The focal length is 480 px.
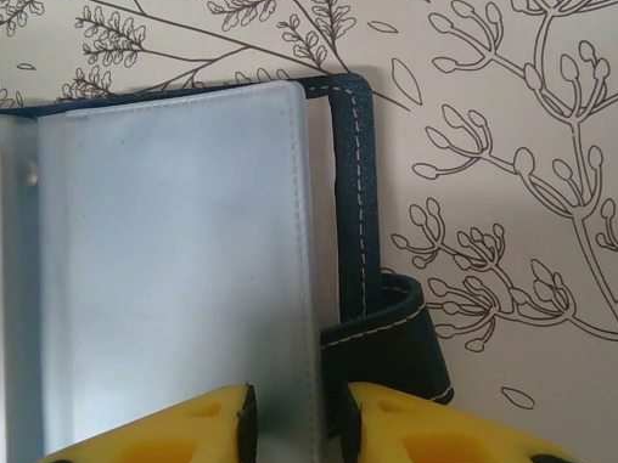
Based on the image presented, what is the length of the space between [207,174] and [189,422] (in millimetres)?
48

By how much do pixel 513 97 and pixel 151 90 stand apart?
0.262 feet

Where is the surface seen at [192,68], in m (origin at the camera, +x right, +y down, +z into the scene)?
(-0.027, -0.037, 0.107)

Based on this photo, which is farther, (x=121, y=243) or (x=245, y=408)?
(x=121, y=243)

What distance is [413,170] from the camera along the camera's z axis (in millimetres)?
101

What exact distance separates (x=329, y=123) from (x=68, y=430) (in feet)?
0.290

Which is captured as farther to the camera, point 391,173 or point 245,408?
point 391,173

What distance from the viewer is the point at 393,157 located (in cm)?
10.2

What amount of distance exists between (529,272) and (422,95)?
4.3cm

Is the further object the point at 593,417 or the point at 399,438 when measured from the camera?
the point at 593,417

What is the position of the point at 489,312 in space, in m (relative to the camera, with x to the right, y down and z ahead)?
(0.037, 0.017, 0.098)

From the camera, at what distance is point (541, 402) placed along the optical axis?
9.7 centimetres

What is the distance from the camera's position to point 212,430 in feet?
0.230

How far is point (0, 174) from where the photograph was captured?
101 mm

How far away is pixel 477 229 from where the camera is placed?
0.325 feet

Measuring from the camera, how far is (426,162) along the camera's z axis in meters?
0.101

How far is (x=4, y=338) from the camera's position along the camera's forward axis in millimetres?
100

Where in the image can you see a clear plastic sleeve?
(169, 263)

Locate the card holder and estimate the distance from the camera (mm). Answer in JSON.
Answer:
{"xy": [350, 202], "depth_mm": 98}
